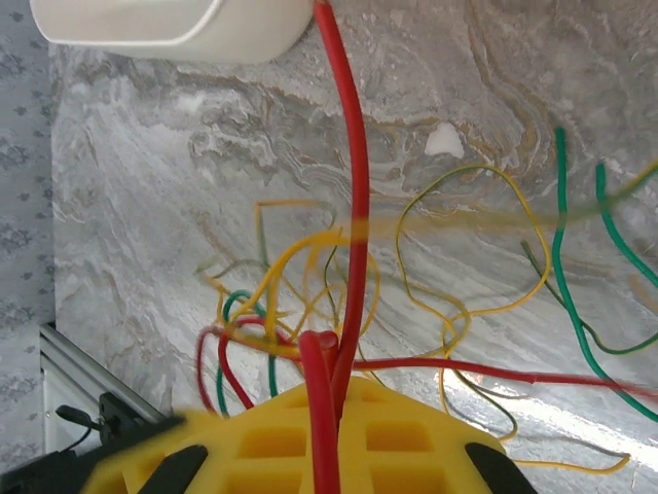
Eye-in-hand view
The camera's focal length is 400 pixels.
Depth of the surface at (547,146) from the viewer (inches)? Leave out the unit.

7.2

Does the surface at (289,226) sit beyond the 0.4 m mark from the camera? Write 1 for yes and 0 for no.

0

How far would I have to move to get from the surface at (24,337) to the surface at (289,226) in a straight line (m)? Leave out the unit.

0.549

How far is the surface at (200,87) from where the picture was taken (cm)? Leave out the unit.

32.6

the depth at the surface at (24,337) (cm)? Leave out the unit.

59.3

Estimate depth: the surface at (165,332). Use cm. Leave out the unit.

39.4

